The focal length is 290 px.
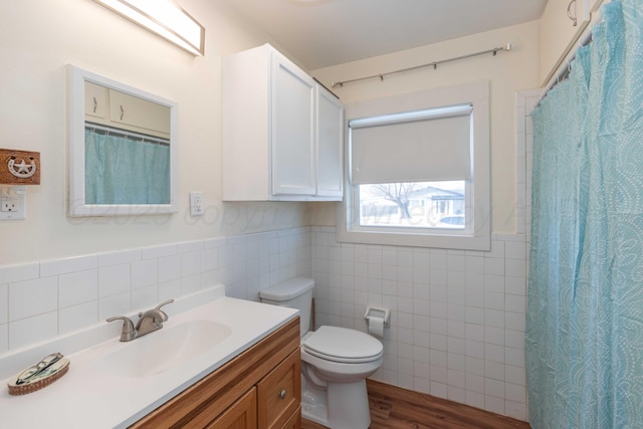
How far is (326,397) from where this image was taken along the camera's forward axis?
6.09 feet

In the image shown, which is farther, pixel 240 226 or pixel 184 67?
pixel 240 226

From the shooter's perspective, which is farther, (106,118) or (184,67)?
(184,67)

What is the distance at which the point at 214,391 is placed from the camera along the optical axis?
87cm

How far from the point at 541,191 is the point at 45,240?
83.6 inches

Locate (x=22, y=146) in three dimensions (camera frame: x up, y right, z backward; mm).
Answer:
(202, -885, -855)

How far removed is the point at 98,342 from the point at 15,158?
2.13 feet

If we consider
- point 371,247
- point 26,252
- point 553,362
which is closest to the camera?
point 26,252

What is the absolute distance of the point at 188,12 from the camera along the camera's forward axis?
136 cm

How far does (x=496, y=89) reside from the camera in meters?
1.84

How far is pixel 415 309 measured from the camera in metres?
2.07

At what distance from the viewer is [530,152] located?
69.4 inches

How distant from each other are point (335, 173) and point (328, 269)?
79 centimetres

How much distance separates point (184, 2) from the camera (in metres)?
1.34

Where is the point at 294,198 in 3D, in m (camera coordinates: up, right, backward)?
(0.09, -0.15, -1.62)

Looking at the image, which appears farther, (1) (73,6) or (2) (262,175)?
(2) (262,175)

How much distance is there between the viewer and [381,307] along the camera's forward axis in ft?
7.11

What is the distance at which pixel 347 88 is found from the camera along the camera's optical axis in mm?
2268

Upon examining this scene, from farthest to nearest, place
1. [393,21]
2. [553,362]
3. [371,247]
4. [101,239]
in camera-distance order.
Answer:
[371,247], [393,21], [553,362], [101,239]

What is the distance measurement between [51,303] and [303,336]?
1366 millimetres

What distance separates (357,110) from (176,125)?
1.36 m

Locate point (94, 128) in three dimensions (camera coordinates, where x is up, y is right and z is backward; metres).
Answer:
(0.31, -0.80, -1.02)

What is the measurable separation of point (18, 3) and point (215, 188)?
893 mm
